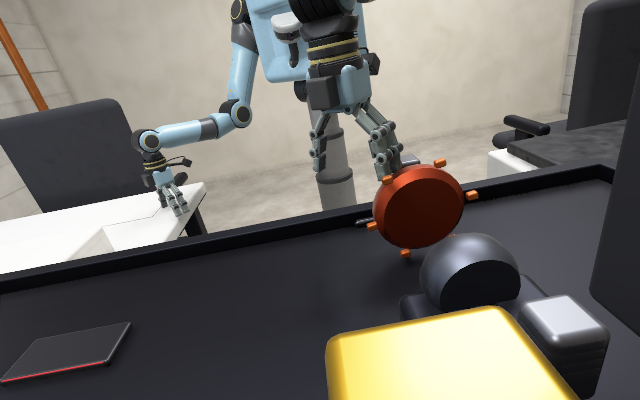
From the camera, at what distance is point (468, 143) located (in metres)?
3.32

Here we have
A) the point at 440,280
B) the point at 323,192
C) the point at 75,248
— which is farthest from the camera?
the point at 323,192

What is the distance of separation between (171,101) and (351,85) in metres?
3.46

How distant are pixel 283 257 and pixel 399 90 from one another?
3.30m

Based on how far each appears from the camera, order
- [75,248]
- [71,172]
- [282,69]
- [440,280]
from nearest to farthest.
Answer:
1. [440,280]
2. [75,248]
3. [282,69]
4. [71,172]

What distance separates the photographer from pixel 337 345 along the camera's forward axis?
0.16 metres

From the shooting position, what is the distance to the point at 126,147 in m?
1.30

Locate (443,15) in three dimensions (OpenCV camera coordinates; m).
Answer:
(1.211, -1.809, 3.181)

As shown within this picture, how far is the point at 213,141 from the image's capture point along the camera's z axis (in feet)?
11.62

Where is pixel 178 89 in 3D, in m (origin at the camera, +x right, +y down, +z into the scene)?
(-1.438, -1.123, 3.297)

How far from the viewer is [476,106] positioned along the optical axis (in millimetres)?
3582

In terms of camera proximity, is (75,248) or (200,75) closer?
(75,248)

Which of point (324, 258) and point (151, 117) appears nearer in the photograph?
point (324, 258)

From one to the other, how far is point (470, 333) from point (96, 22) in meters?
3.95

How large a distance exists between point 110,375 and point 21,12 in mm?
3889

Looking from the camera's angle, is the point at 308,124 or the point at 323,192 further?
the point at 308,124

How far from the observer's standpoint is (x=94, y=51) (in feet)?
10.18

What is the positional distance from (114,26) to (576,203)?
3788 millimetres

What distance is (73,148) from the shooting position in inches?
50.53

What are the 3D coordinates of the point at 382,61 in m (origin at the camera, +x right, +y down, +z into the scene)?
(0.639, -1.417, 3.319)

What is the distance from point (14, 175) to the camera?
248.6cm

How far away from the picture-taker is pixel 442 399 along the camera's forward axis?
131mm

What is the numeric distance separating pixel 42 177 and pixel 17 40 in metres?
2.38
